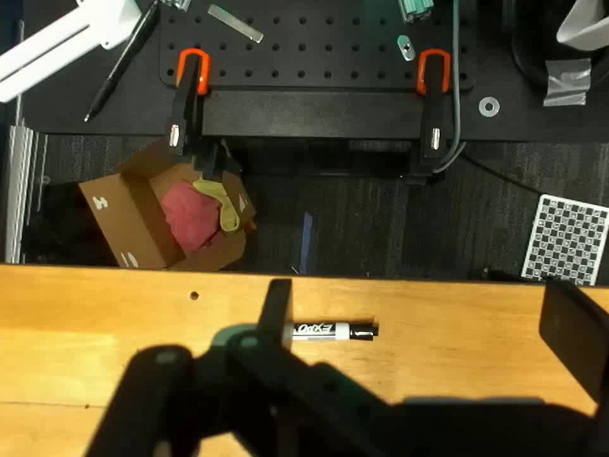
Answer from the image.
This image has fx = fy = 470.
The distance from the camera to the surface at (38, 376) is 50.0 centimeters.
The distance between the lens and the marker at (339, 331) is 45.2 centimeters.
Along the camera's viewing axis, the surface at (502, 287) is 44.6 centimeters out.
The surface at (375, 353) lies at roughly 46.0 centimeters from the camera.
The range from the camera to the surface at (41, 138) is 138.3 centimeters.
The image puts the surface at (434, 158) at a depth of 41.3 centimeters.
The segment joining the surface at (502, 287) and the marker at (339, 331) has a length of 16.5 centimeters.
